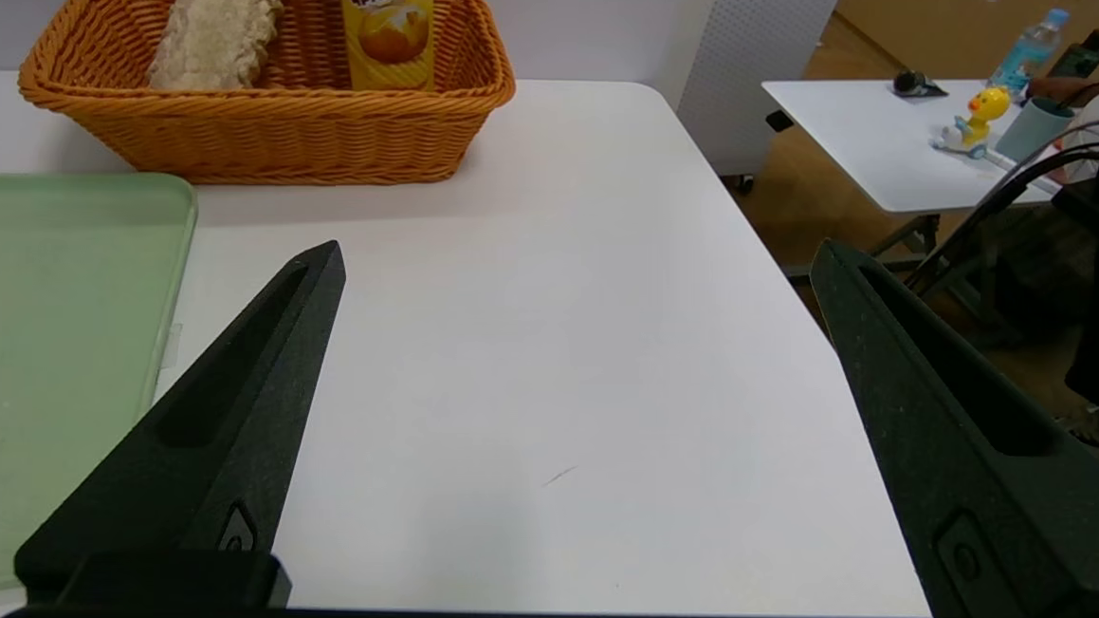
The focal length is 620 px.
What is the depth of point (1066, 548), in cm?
6.5
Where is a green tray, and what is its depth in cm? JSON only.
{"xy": [60, 248], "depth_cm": 37.3}
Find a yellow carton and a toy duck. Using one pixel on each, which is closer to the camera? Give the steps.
Yellow carton: at (406, 70), depth ≈ 44.0 cm
Toy duck: at (961, 137), depth ≈ 112.3 cm
Comparison: 44.0 < 112.3
Closer to the camera: yellow carton
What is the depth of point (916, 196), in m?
1.017
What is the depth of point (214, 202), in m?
0.425
